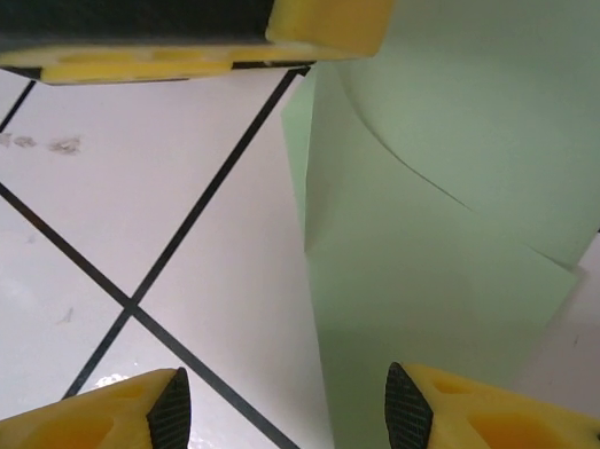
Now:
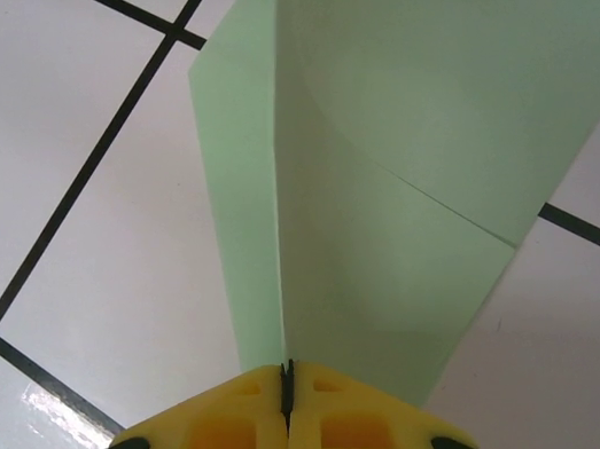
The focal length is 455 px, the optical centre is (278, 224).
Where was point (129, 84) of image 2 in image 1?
[255, 109]
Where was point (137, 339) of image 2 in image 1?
[251, 322]
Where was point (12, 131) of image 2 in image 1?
[159, 144]
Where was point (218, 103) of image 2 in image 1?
[330, 129]
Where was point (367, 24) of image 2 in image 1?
[467, 64]
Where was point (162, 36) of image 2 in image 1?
[285, 69]
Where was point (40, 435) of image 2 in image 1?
hidden
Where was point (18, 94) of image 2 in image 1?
[165, 114]
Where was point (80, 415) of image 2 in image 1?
[202, 378]
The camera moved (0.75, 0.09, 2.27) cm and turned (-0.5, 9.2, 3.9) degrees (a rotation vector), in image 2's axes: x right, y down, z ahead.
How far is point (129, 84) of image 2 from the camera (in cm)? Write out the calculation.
In image 1: (255, 109)
Lens distortion: small
With the camera's turn undone = (255, 109) rotated by (0.5, -9.2, -3.9) degrees = (172, 106)
Parallax in x = 172 − 129 = 43 px
Pixels from centre = 172 − 278 = -106 px
Depth = (focal length × move right − pixels from centre × move ahead) ÷ parallax = (455 × 0.75 − (-106) × 2.27) ÷ 43 = (341.25 − (-240.62)) ÷ 43 = 581.87 ÷ 43 = 13.5 cm
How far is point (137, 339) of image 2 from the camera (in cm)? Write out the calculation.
In image 1: (251, 322)
Lens distortion: small
With the camera's turn undone = (251, 322) rotated by (0.5, -9.2, -3.9) degrees = (183, 324)
Parallax in x = 183 − 137 = 46 px
Pixels from centre = 183 − 278 = -95 px
Depth = (focal length × move right − pixels from centre × move ahead) ÷ parallax = (455 × 0.75 − (-95) × 2.27) ÷ 46 = (341.25 − (-215.65)) ÷ 46 = 556.9 ÷ 46 = 12.1 cm
